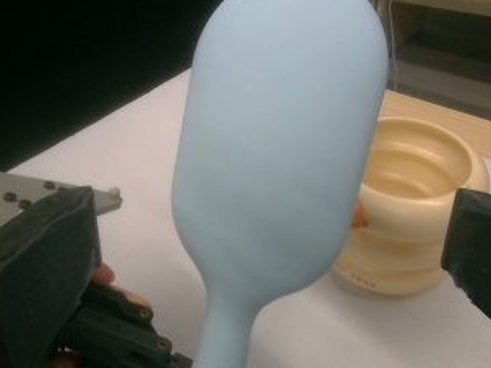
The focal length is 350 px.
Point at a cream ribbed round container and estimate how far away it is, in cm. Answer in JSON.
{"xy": [412, 211], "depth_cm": 19.9}
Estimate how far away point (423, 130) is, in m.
0.254
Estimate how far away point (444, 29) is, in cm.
201.7
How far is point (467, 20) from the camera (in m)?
2.060
